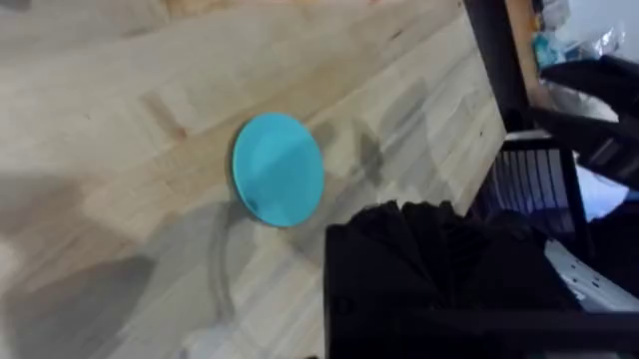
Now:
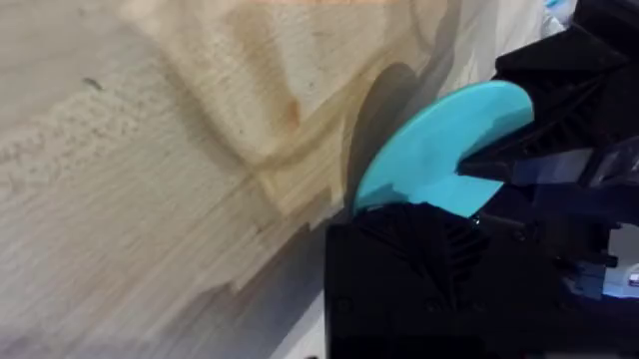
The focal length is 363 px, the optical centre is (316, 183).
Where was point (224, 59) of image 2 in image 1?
[138, 110]
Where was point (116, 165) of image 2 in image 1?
[95, 141]
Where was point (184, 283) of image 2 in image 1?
[125, 194]
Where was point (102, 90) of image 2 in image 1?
[90, 117]
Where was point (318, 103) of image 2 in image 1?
[199, 129]
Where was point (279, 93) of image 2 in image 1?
[171, 123]
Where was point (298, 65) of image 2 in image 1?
[181, 113]
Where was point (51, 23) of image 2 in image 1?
[75, 100]
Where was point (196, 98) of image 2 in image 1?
[126, 122]
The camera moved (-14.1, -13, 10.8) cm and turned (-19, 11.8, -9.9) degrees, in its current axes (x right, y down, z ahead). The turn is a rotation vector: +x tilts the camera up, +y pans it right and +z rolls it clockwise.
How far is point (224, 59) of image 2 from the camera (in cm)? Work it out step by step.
Match in image 1: (138, 110)
Lens distortion: small
Without the rotation = (138, 110) rotated by (19, -11.8, 9.9) degrees = (24, -103)
Disparity in x = 24 - 224 = -200 px
Pixels from centre = 24 - 316 = -292 px
Depth = (focal length * move right - pixels from centre * move ahead) / disparity = (363 * (-14.1) - (-292) * 10.8) / (-200) = (-5118.3 - (-3153.6)) / (-200) = -1964.7 / (-200) = 9.8 cm
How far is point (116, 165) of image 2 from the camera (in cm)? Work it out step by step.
Match in image 1: (95, 141)
Lens distortion: small
Without the rotation = (95, 141) rotated by (19, -11.8, 9.9) degrees = (-39, -72)
Disparity in y = -72 - 165 = -237 px
Pixels from centre = -72 - 183 = -255 px
Depth = (focal length * move down - pixels from centre * move ahead) / disparity = (363 * (-13) - (-255) * 10.8) / (-237) = (-4719 - (-2754)) / (-237) = -1965 / (-237) = 8.3 cm
